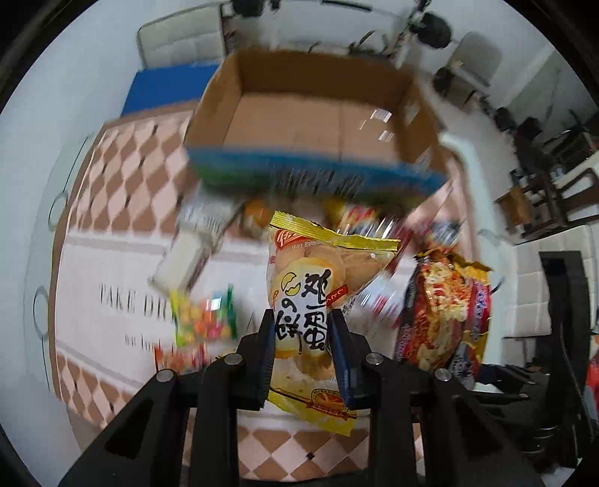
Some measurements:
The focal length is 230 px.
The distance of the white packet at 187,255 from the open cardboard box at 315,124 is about 0.301 metres.
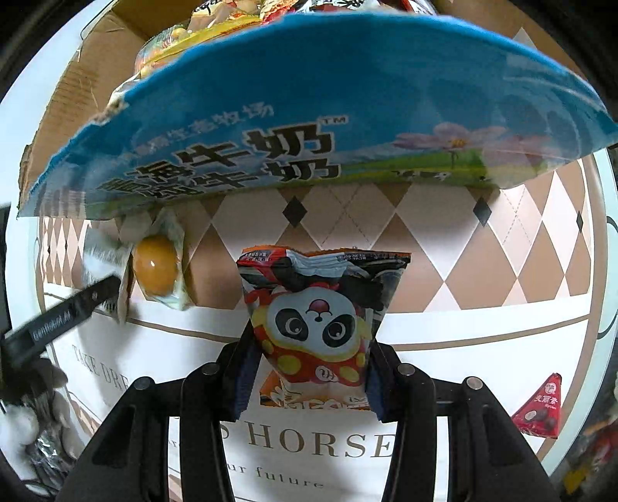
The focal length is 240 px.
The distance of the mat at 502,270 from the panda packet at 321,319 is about 0.141 metres.
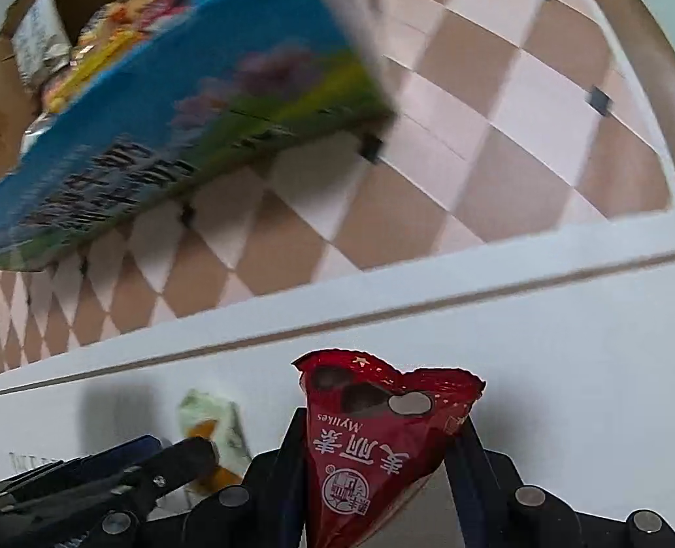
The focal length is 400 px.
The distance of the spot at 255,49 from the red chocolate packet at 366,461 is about 0.160 metres.
